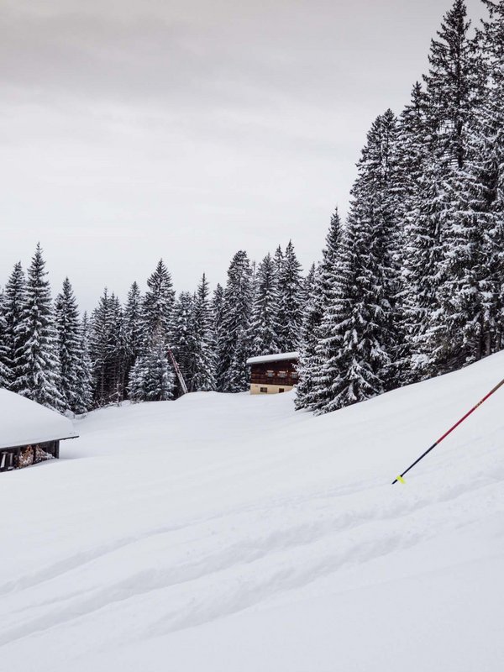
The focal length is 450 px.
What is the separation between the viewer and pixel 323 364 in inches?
1066

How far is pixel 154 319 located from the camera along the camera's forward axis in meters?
63.5

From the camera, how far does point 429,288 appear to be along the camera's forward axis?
23.8 metres

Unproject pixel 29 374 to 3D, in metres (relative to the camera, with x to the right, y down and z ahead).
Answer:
(-18.08, 3.11, 37.03)

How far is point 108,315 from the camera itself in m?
69.6

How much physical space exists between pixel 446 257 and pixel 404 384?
730cm

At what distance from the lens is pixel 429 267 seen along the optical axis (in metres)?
23.9

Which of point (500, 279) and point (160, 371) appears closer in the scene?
point (500, 279)

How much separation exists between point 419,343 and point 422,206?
731 cm

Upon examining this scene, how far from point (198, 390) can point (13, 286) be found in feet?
88.5

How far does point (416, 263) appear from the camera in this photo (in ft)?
79.6

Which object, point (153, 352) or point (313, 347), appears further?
point (153, 352)

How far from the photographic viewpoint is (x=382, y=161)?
38.8m

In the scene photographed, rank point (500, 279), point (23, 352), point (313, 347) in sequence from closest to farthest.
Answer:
point (500, 279), point (313, 347), point (23, 352)

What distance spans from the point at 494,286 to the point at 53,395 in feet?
110

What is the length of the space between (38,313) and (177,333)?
2432 cm

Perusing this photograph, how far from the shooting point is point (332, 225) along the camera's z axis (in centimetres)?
3381

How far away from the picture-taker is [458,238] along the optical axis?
68.3 feet

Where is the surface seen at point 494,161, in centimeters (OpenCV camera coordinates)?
(1080, -777, 2028)

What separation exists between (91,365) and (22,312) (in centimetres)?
3084

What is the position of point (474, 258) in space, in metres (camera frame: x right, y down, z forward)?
(10.04, -3.51, 20.56)

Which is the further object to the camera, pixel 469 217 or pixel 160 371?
pixel 160 371

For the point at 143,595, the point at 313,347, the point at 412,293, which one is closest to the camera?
the point at 143,595
